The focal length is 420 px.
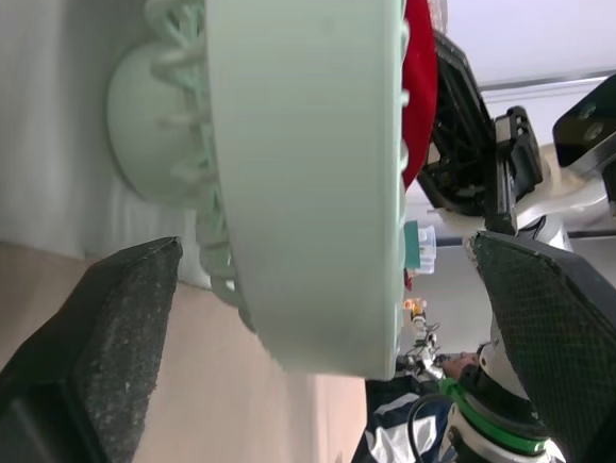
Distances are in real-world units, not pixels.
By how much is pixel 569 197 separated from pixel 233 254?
20.0 centimetres

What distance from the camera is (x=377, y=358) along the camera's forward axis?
7.9 centimetres

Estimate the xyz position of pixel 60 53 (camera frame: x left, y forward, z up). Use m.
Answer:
(0.056, 0.093, 0.040)

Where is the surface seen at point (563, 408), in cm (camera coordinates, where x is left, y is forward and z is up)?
(-4.2, 7.0, -2.9)

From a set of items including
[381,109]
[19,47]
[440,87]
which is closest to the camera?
[381,109]

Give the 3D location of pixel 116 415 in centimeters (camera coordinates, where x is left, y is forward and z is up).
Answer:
(3.0, 6.5, -2.8)

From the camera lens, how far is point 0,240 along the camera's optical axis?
0.255 ft

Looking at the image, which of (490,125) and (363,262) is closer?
(363,262)

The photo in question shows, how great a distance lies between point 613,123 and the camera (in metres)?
0.190

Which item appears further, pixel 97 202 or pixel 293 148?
pixel 97 202

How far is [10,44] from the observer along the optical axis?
0.081m

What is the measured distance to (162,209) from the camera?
0.436ft

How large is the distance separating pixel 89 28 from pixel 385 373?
0.106 metres

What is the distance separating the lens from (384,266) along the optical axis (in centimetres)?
6.7

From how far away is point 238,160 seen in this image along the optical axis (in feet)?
0.205

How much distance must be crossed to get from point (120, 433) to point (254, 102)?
5.5 cm

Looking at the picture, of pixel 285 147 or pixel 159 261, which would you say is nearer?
pixel 285 147

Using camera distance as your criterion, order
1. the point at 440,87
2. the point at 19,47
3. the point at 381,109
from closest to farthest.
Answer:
the point at 381,109 → the point at 19,47 → the point at 440,87

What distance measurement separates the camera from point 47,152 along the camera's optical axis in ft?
0.291

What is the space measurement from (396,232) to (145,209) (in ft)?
0.278

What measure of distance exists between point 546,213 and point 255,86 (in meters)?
0.208

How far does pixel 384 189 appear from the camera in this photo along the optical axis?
6.3 centimetres
